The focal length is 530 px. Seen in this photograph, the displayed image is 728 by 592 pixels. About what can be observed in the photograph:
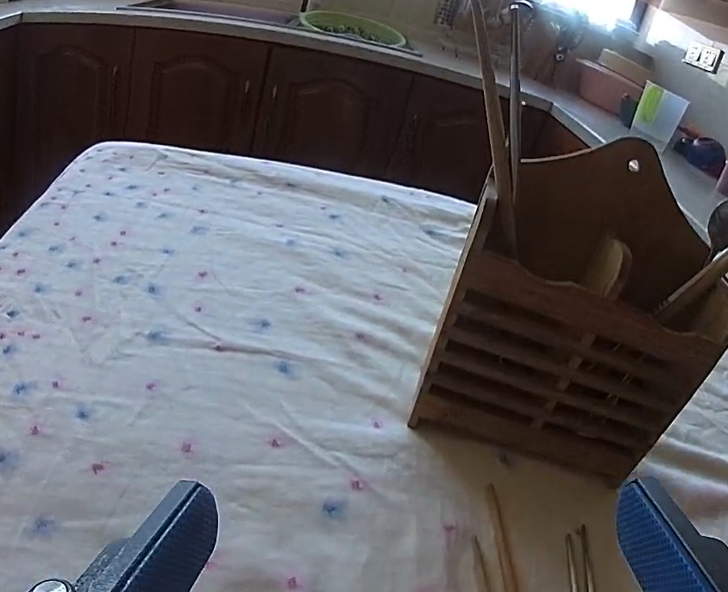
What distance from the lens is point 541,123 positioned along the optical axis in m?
1.266

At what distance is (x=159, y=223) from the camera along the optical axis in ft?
1.370

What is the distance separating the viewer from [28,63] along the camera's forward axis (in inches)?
44.02

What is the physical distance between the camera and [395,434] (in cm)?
29.1

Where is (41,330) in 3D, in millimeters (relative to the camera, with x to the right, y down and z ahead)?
(-200, 18, 286)

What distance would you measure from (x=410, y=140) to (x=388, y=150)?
6.1 cm

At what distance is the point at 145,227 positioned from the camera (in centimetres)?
40.9

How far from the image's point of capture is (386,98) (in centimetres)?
125.5

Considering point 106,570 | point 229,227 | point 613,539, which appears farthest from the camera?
point 229,227

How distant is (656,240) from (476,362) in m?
0.127

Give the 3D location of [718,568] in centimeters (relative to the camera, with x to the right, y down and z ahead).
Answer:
(6.0, 4.6, 6.7)

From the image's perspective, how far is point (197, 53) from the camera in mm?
1164

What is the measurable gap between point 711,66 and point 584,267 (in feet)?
5.257

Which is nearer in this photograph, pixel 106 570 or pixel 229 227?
pixel 106 570

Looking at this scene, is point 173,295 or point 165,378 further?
point 173,295

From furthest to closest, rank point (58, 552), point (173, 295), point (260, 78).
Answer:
point (260, 78), point (173, 295), point (58, 552)

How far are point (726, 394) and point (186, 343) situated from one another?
0.458 meters

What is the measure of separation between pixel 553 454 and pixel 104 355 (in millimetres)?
270

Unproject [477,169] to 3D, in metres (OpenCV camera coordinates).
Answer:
(0.293, -0.336, 1.357)

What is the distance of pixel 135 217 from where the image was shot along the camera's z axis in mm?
420

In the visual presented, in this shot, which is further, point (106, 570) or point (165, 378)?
point (165, 378)

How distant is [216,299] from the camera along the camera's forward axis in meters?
0.355

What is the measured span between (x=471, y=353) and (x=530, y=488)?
0.088 metres
